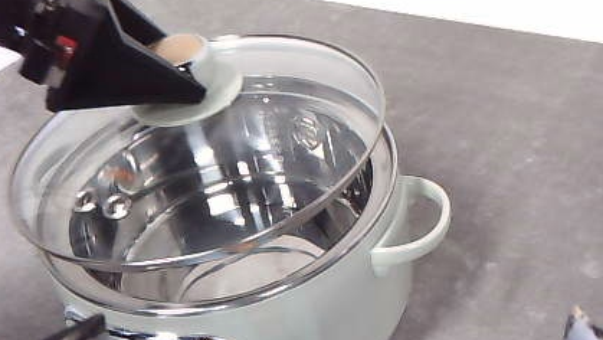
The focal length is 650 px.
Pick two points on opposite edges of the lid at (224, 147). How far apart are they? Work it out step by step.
Physical size ≈ 24.3 cm
Opposite edges: (32, 240), (374, 76)
Size in the image = √((374 − 32)² + (240 − 76)²) = 379 px
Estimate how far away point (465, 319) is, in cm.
48.3
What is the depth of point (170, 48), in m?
0.441
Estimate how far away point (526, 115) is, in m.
0.654
